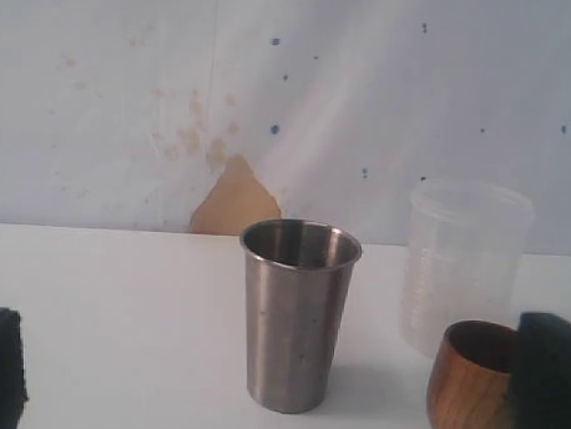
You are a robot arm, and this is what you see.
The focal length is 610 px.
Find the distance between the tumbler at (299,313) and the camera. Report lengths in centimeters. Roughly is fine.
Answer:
42 cm
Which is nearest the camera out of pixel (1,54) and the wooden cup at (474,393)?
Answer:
the wooden cup at (474,393)
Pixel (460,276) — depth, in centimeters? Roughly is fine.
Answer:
51 cm
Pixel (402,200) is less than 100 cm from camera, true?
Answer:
yes
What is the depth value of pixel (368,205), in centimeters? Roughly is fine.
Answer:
76 cm
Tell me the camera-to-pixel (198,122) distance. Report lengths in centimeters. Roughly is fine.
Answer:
71 cm
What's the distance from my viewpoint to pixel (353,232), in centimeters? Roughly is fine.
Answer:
77 cm
